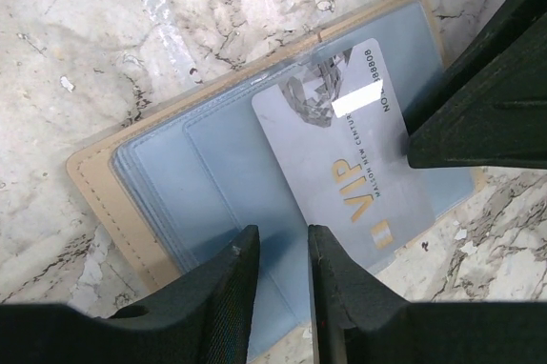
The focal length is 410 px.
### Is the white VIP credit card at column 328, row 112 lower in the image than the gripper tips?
No.

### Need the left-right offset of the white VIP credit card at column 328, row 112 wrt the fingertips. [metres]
0.017 m to the right.

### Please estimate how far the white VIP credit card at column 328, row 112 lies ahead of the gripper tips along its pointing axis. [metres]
0.036 m.

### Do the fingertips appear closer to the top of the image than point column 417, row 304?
Yes.

